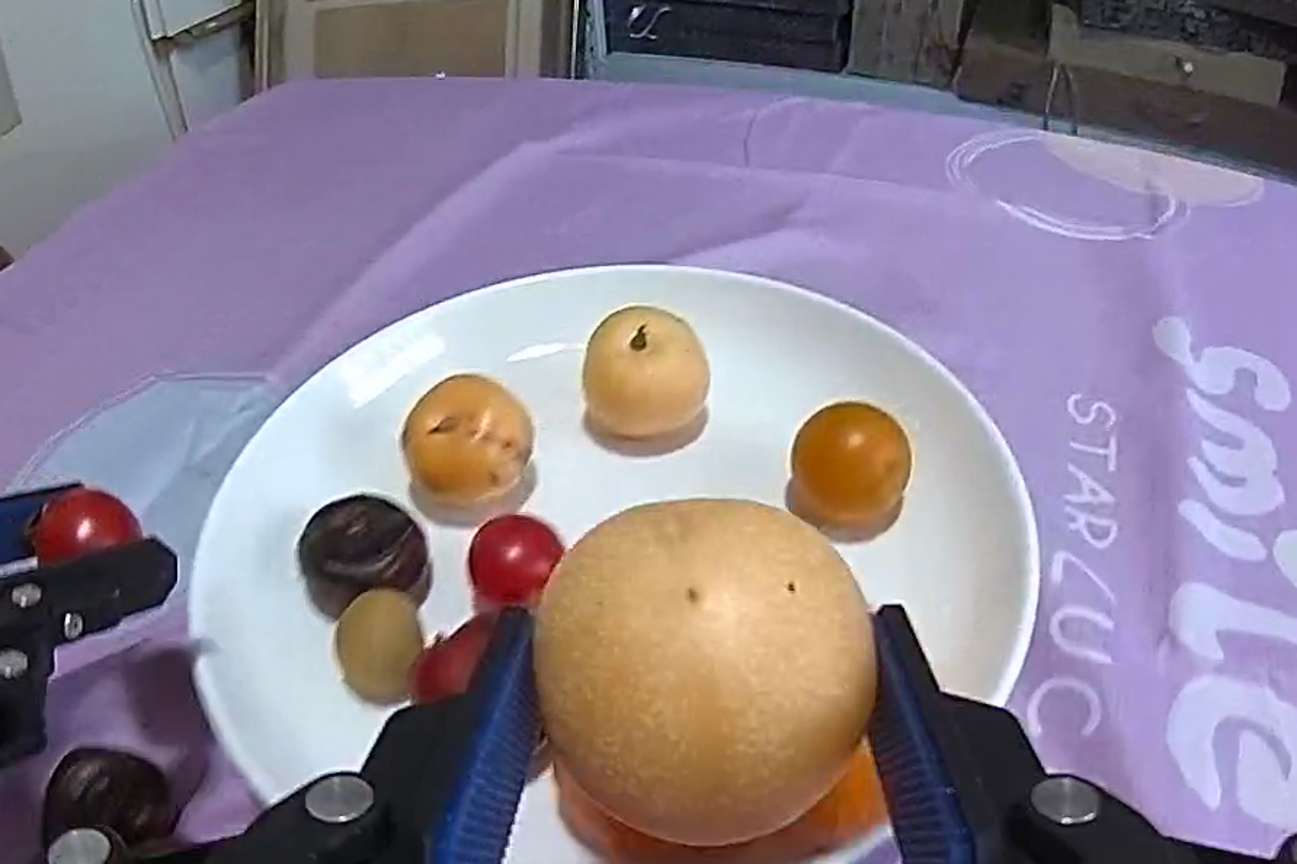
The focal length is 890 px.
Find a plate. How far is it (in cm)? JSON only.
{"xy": [958, 552], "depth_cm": 26.3}
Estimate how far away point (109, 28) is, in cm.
115.3
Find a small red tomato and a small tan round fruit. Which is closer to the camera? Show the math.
Small red tomato: at (77, 518), depth ≈ 18.0 cm
Small tan round fruit: at (700, 636), depth ≈ 9.9 cm
Comparison: 9.9 < 18.0
Answer: small tan round fruit
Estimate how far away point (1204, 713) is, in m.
0.231
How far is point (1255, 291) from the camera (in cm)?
40.9
